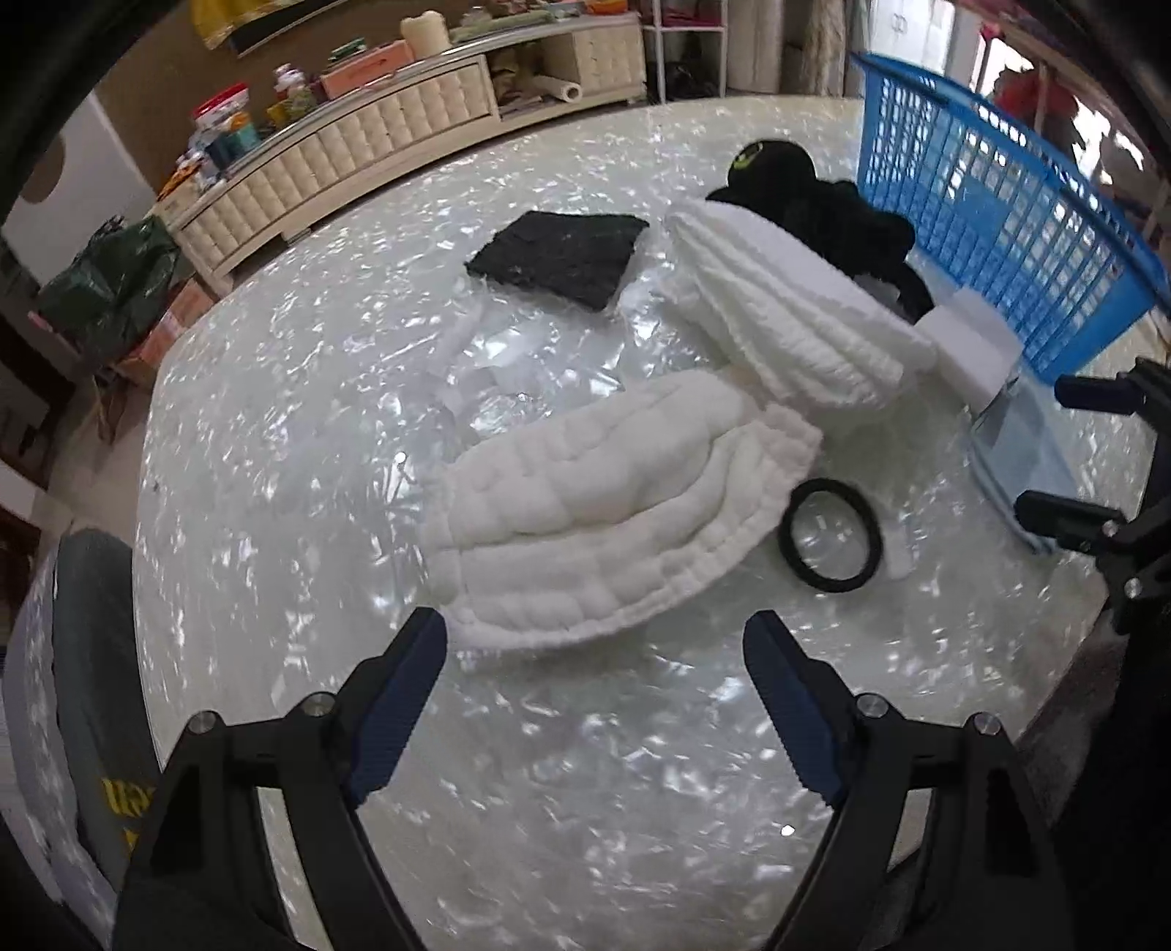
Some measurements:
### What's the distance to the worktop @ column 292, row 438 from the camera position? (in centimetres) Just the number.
21.1

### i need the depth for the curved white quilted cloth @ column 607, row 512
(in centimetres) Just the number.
15.4

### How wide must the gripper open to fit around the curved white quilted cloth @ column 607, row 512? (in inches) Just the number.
3.2

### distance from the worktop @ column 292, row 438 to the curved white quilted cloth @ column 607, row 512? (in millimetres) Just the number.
186

